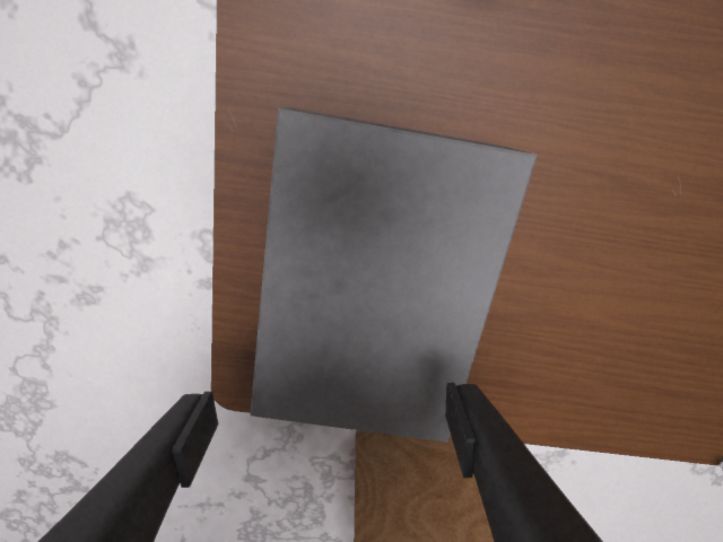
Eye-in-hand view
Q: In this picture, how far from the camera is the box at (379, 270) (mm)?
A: 126
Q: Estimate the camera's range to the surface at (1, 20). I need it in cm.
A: 12.7
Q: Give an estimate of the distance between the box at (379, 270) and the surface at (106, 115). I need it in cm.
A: 10.3
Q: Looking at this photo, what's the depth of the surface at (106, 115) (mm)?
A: 137
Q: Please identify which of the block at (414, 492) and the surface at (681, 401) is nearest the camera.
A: block at (414, 492)
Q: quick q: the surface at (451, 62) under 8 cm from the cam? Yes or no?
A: no
